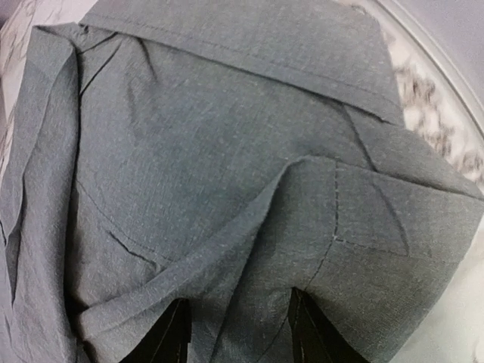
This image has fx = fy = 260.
The left/right displacement of the grey cloth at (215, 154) relative to the tool tip is 0.9 cm left.
To point right at the grey cloth, the image-frame shift for the gripper is up.
In the pointing direction, the distance still to close between the jaws and the grey cloth is 3.8 cm.
